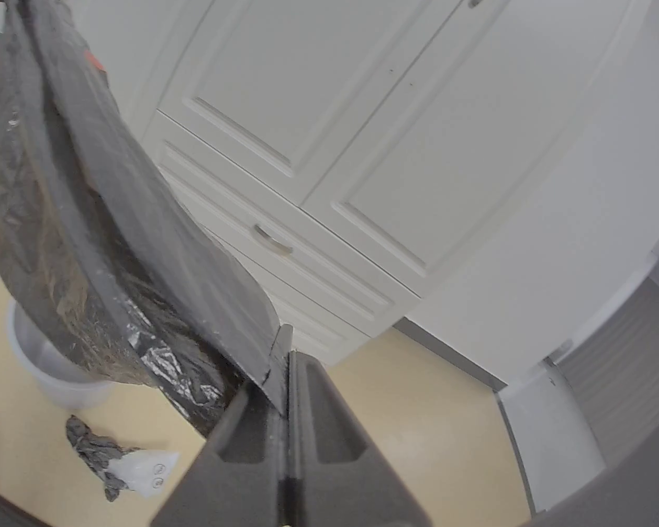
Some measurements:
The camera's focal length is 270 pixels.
At what distance from the camera does point 350,167 appear? Answer in cm. Digits only.

53.1

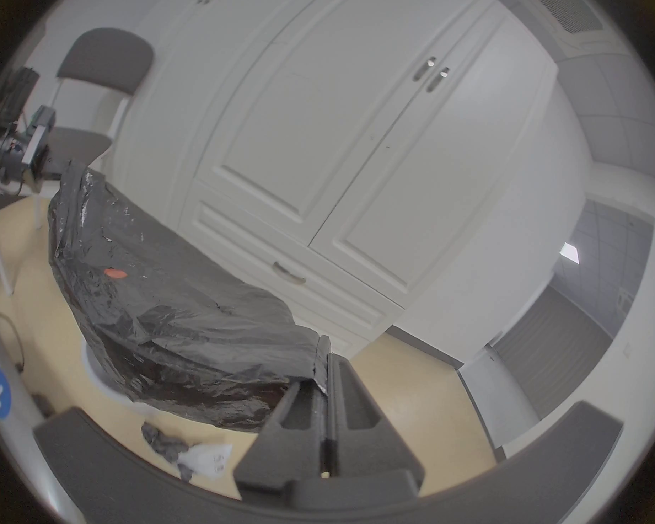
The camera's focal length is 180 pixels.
At what distance from the camera does point 426,219 appear? Answer in cm. Digits only.

47.6

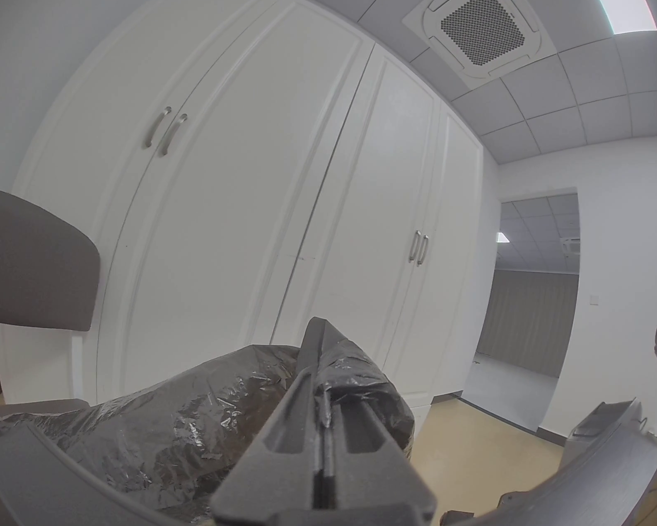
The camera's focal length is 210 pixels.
At what distance from the camera does point 382,75 appear? Answer in cm. Digits only.

61.7

